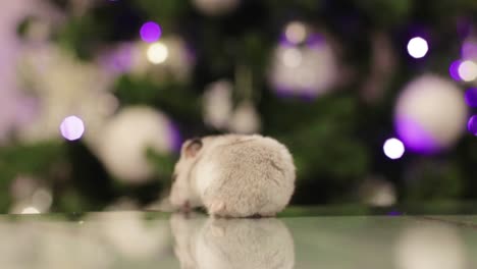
Before I do anything, I need to know how wide the white ornament ball located at column 430, row 114 is. Report lengths in cm. No need to be exact. Number only.
=> 8
Could you tell me the width of the round christmas ornament located at column 134, row 142? Report lengths in cm. No need to be exact. Number only.
=> 8
The hamster located at column 233, row 175: how wide? Report lengths in cm. No need to be exact. Number only.
=> 6
From this vantage point, how far off is the hamster located at column 233, row 175? Report lengths in cm. No need to be exact. Number only.
=> 78
